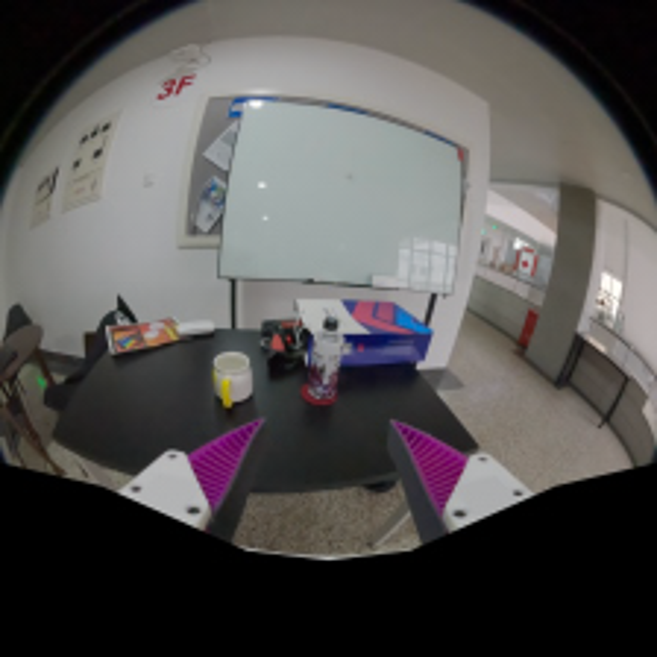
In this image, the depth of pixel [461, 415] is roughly 1771mm.
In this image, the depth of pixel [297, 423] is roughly 511mm.
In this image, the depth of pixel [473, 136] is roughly 1321mm.
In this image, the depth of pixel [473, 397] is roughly 1997mm.
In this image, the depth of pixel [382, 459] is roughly 446mm.
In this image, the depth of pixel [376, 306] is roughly 972mm.
